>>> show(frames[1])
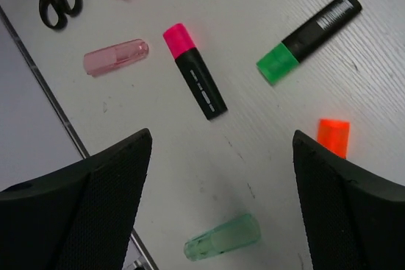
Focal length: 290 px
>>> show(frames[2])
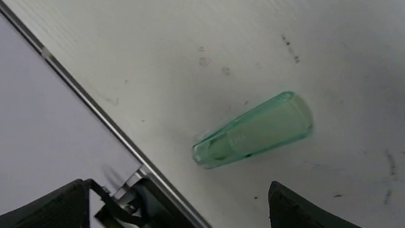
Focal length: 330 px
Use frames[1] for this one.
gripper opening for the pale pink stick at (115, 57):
3 cm.
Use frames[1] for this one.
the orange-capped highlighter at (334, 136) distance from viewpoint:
25 cm.
